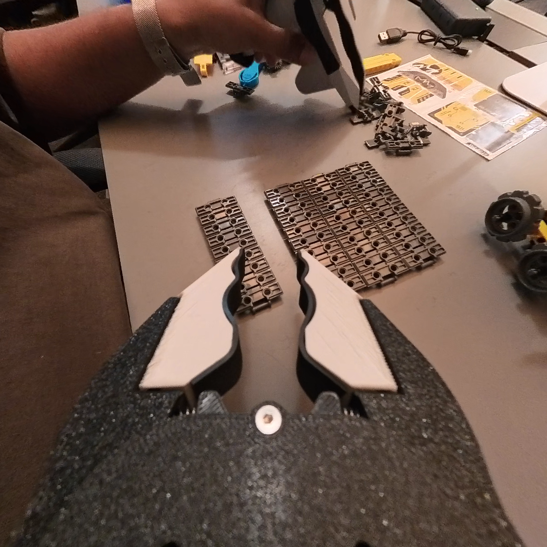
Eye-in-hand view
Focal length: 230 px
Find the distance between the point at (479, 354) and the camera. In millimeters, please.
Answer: 159 millimeters.
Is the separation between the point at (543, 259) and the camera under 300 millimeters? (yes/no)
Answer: Yes.
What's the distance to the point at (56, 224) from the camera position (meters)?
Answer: 0.182 meters.
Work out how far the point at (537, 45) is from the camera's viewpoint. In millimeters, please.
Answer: 361 millimeters.
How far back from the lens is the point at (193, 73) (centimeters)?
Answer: 27.1 centimeters.
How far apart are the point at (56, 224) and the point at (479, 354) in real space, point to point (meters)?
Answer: 0.329 meters.
